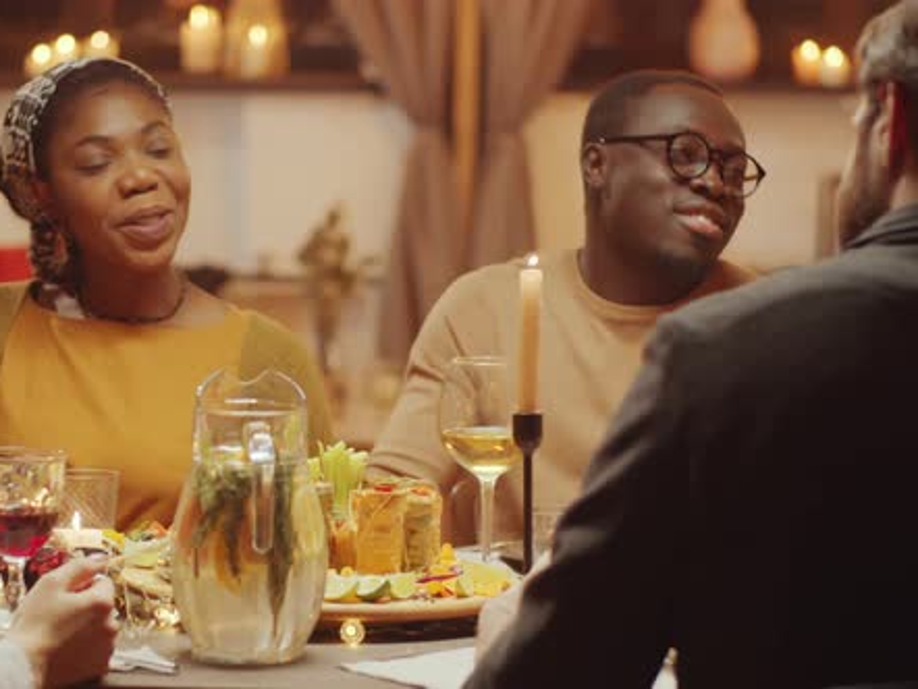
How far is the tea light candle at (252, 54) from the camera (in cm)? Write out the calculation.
Edge pixels: (258, 23), (253, 79)
True span ≈ 19.3 cm
Apparent span = √((258 - 253)² + (79 - 23)²) = 56 px
Focal length ≈ 1840 px
Depth = focal length × true span / apparent span = 1840 × 19.3 / 56 = 634.1 cm
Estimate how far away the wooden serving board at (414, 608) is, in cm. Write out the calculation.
Edge pixels: (320, 614), (481, 608)
True span ≈ 16.6 cm
Apparent span = √((481 - 320)² + (614 - 608)²) = 161 px
Depth = focal length × true span / apparent span = 1840 × 16.6 / 161 = 189.7 cm
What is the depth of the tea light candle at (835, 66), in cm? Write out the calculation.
Edge pixels: (835, 45), (835, 87)
True span ≈ 14.2 cm
Apparent span = 87 - 45 = 42 px
Depth = focal length × true span / apparent span = 1840 × 14.2 / 42 = 622.1 cm
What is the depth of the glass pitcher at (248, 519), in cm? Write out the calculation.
Edge pixels: (265, 370), (263, 665)
True span ≈ 28.5 cm
Apparent span = √((265 - 263)² + (665 - 370)²) = 295 px
Depth = focal length × true span / apparent span = 1840 × 28.5 / 295 = 177.8 cm
